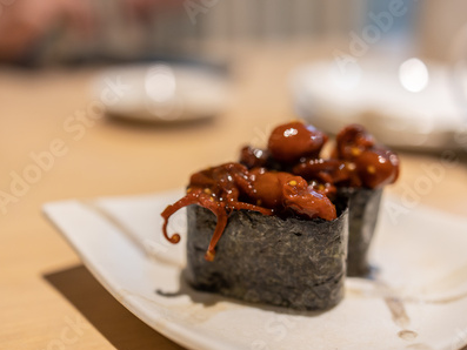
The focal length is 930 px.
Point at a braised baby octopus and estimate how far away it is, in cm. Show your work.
Location: (248, 196)
Edge pixels: (161, 213), (325, 193)
Span in the image = √((325 − 161)² + (213 − 193)²) = 165 px
Actual span ≈ 5.6 cm
Distance = focal length × actual span / span in the image = 930 × 5.6 / 165 = 31.6 cm
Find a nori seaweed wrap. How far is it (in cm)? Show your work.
Location: (269, 258)
Edge pixels: (187, 249), (345, 267)
Span in the image = √((345 − 187)² + (267 − 249)²) = 159 px
Actual span ≈ 5.4 cm
Distance = focal length × actual span / span in the image = 930 × 5.4 / 159 = 31.6 cm
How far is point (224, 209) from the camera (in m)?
0.313
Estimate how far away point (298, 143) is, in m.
0.327
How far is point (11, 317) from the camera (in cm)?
32.4
